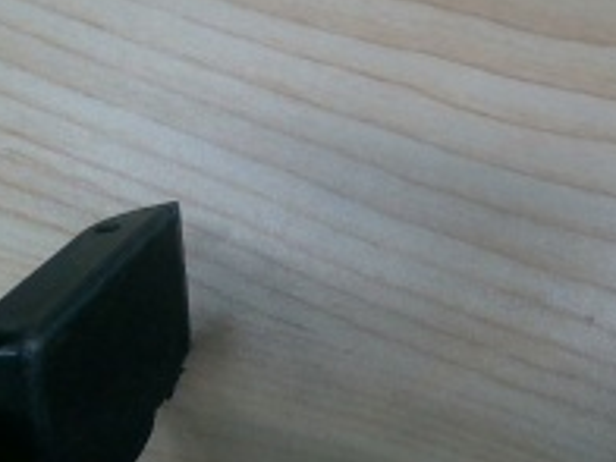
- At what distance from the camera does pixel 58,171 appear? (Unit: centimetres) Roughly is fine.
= 12
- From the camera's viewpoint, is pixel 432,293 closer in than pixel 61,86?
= Yes.
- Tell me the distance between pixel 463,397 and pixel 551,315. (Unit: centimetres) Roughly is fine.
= 2
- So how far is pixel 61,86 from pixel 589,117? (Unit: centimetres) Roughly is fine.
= 10
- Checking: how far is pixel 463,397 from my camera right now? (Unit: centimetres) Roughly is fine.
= 10
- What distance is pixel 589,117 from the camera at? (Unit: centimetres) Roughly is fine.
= 12
